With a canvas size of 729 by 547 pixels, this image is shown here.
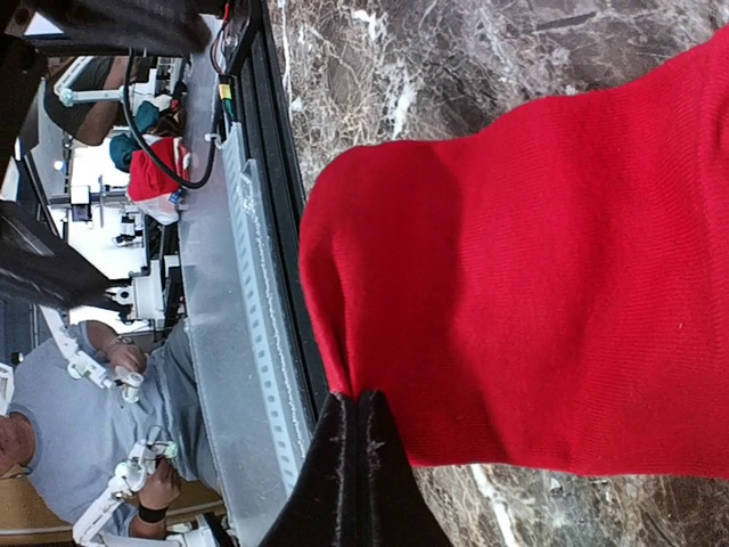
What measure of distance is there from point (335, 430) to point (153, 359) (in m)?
0.98

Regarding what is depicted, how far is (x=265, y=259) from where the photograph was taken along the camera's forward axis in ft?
0.79

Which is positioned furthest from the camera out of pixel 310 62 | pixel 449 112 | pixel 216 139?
pixel 216 139

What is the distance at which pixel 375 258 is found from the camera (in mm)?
87

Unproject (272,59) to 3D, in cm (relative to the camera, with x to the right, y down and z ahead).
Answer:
(-5.3, -14.1, 22.6)

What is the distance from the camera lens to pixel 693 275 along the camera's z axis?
0.05 m

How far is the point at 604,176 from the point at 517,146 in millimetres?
20

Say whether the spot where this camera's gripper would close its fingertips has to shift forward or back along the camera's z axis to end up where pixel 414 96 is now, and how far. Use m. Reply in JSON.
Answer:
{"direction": "forward", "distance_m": 0.039}

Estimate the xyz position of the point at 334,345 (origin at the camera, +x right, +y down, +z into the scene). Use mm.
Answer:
(-4, 16, 86)

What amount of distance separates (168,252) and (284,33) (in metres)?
0.64

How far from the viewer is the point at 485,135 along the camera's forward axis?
0.279ft

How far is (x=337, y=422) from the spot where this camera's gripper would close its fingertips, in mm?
16

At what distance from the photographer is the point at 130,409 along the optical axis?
84.0 cm

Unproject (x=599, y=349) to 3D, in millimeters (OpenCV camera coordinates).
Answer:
(48, 15, 65)

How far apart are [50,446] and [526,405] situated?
1150 mm

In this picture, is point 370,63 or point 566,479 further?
point 370,63

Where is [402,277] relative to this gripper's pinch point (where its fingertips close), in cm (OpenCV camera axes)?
(1.0, -2.9, 0.8)

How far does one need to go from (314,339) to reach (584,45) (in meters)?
0.17

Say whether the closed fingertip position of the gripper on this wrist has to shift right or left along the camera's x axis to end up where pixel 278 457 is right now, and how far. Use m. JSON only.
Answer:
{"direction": "left", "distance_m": 0.056}

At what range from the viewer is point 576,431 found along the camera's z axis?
0.07 metres

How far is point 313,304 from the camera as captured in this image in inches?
3.42

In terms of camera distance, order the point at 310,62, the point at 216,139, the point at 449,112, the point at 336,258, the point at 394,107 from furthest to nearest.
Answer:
1. the point at 216,139
2. the point at 310,62
3. the point at 394,107
4. the point at 449,112
5. the point at 336,258

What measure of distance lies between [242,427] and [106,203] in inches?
133.22

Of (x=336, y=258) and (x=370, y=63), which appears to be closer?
(x=336, y=258)

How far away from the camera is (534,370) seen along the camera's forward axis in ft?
0.24

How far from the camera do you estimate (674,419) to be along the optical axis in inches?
1.99

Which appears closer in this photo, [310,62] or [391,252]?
[391,252]
